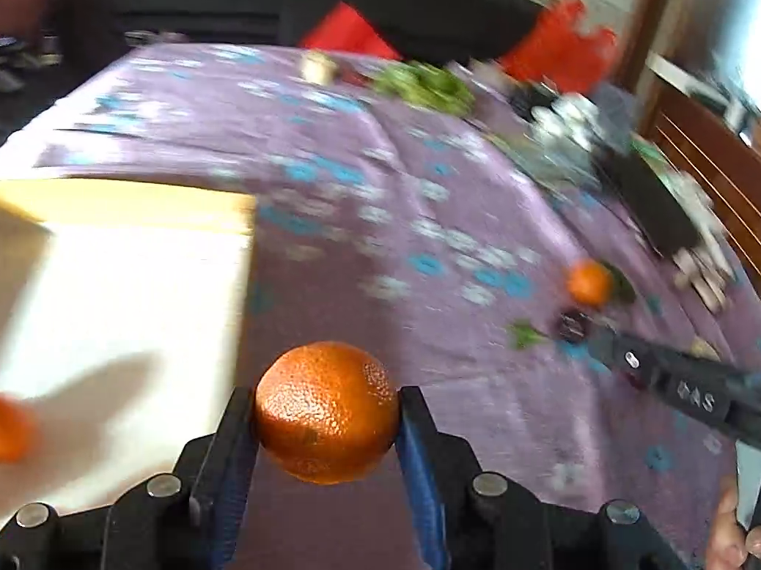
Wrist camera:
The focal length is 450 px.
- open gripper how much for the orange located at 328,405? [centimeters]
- Approximately 3.4 centimeters.
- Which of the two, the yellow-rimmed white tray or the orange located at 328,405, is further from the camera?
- The yellow-rimmed white tray is farther.
